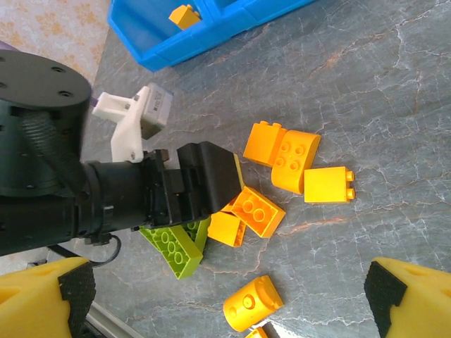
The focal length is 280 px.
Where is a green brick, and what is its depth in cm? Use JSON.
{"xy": [196, 230], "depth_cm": 32.8}
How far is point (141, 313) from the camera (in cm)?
37.3
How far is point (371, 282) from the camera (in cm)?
9.0
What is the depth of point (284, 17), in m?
0.344
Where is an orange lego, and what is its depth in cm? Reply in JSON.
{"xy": [298, 148], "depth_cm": 27.3}
